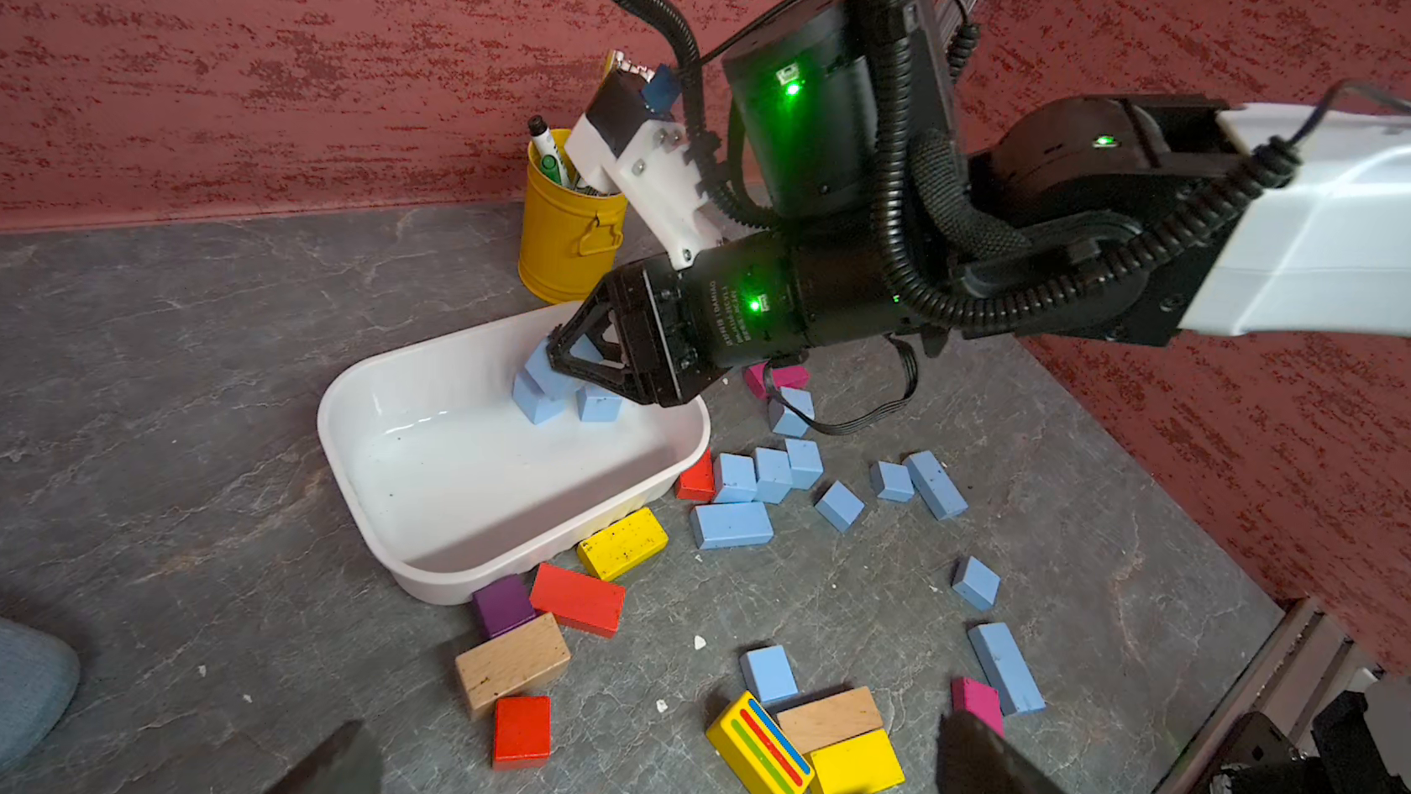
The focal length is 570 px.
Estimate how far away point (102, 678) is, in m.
0.29
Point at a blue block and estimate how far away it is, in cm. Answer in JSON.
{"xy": [998, 652], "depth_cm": 43.7}
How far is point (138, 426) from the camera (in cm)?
37.2
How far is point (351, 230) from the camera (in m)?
0.53
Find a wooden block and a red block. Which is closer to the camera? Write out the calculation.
Wooden block: at (516, 663), depth ≈ 32.6 cm
Red block: at (584, 600), depth ≈ 37.3 cm
Depths: 32.6 < 37.3
Closer to the camera: wooden block
